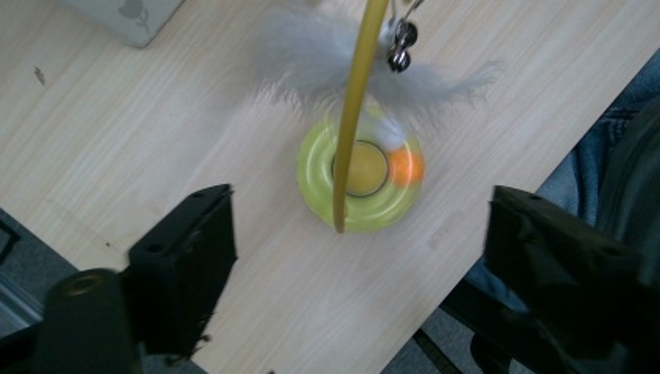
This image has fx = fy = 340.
How wide is the orange ball at 407,162, so I know how far to open the claw, in m? Format: JSON

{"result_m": 0.025}

